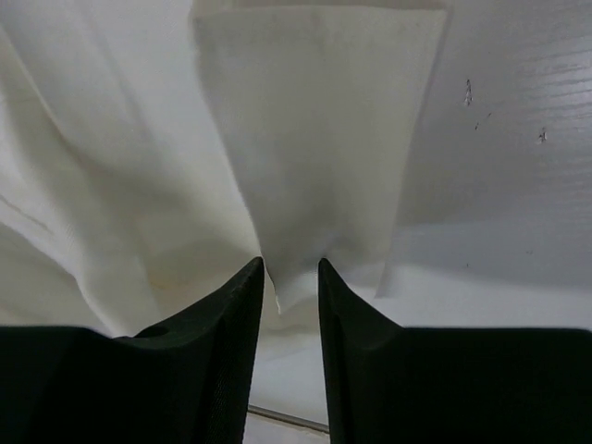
The distance between the lens and pixel x=235, y=295 is 10.2 centimetres.
The depth of pixel x=400, y=114 is 10.3 centimetres.
Behind pixel x=267, y=28, at a greater camera distance, sits pixel x=441, y=225, by 3.1 centimetres.
Pixel x=270, y=168 has a depth from the camera of 13.5 centimetres.
The depth of pixel x=102, y=239 is 21.2 centimetres.
The vector from pixel x=441, y=225 to pixel x=102, y=239 has a length of 18.8 centimetres.
Measured from the camera, pixel x=352, y=404 is 5.8 centimetres away.
